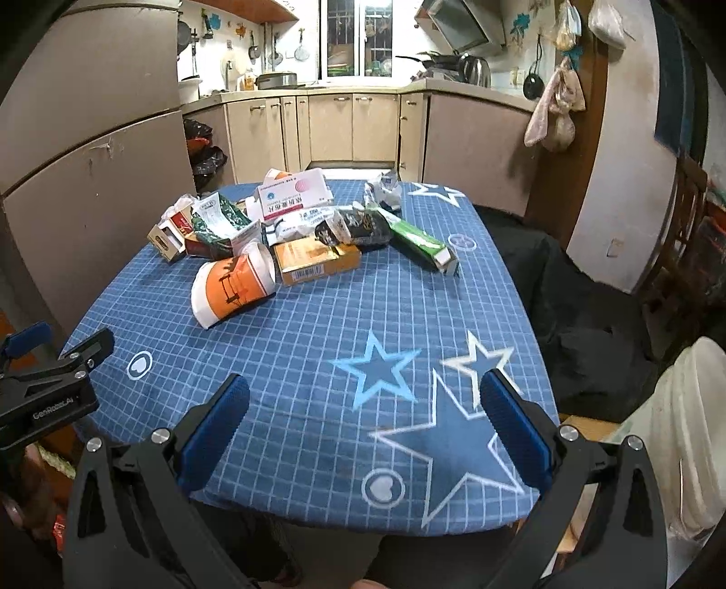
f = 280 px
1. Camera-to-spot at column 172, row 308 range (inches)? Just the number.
10.6
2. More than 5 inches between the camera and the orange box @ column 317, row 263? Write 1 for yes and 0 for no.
1
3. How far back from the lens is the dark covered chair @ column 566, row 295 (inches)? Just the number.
29.6
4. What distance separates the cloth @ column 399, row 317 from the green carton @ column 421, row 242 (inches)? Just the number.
4.0
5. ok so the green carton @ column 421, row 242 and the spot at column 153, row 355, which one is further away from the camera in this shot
green carton @ column 421, row 242
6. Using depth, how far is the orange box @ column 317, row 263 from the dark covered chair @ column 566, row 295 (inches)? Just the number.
33.7
